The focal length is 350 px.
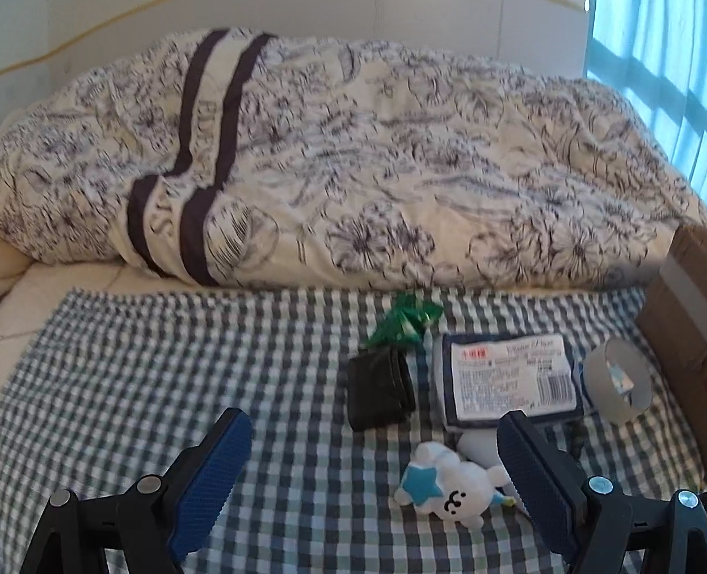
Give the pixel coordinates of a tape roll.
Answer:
(617, 387)

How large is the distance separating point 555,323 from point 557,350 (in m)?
0.124

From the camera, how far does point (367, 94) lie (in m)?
0.581

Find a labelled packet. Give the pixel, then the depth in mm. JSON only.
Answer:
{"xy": [506, 384], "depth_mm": 241}

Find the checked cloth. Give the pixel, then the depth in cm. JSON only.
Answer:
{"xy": [159, 384], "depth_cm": 30.4}

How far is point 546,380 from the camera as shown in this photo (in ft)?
0.763

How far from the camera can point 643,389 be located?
0.247m

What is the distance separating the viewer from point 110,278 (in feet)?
1.524

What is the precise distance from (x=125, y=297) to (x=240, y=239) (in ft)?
0.629

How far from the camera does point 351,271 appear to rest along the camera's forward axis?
376 millimetres

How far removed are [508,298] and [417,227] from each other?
135 mm

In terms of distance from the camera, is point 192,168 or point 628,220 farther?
point 192,168

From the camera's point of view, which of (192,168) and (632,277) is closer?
(632,277)

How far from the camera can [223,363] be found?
327mm

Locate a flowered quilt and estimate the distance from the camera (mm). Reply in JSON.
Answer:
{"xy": [359, 169], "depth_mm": 481}

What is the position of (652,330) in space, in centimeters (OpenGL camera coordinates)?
(35.3, -4.2, -30.1)

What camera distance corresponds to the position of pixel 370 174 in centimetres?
46.6

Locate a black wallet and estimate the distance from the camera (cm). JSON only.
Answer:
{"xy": [379, 393], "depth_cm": 25.8}

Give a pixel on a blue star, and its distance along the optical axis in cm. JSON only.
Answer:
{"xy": [422, 486], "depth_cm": 19.5}

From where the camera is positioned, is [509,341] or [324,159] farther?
[324,159]

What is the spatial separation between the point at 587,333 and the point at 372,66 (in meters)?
0.600

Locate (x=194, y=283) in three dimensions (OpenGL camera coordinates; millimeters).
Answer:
(-201, 8, -413)

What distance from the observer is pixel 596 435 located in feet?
0.783
